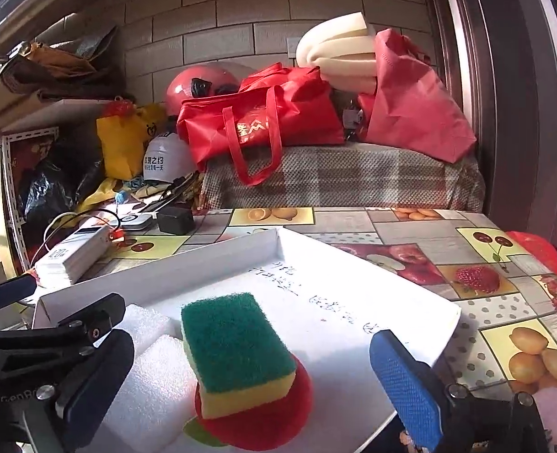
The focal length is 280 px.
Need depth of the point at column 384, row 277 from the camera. 10.1 inches.
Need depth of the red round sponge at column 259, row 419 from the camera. 4.7 inches.
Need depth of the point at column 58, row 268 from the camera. 11.8 inches.
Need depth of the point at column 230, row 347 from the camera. 4.7 inches.
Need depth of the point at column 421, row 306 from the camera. 8.8 inches.
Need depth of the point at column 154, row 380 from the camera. 6.2 inches.
